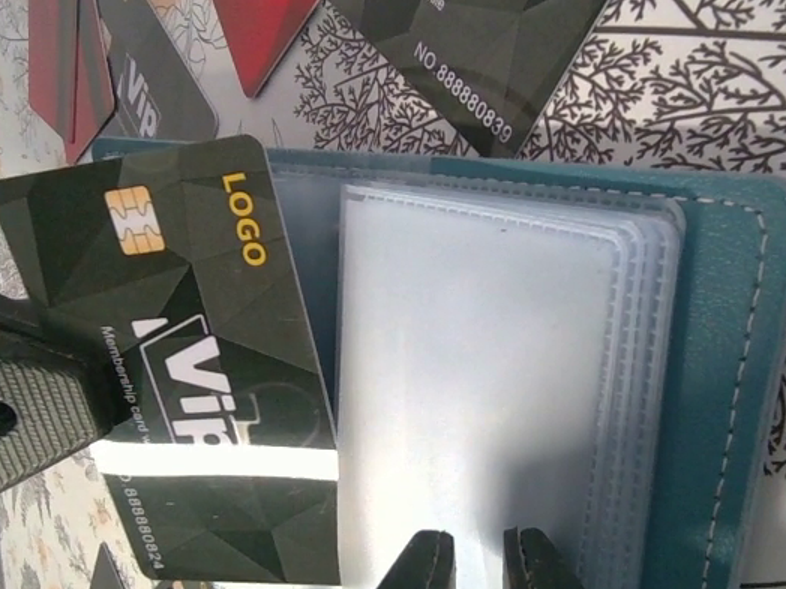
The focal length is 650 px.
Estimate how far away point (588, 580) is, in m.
0.091
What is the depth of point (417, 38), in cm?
11.1
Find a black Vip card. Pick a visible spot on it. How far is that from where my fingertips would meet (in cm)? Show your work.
Where the fingertips would meet: at (488, 564), depth ≈ 9.5 cm
Black Vip card: at (147, 236), depth ≈ 11.1 cm
Ahead = object depth - fingertip depth = 11.1 - 9.5 = 1.6 cm
Right of the fingertips ≈ -5.9 cm
Down from the fingertips ≈ -5.1 cm
Straight-line distance = sqrt(ahead^2 + right^2 + down^2) = sqrt(1.6^2 + (-5.9)^2 + (-5.1)^2) = 8.0 cm
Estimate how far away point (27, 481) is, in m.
0.350
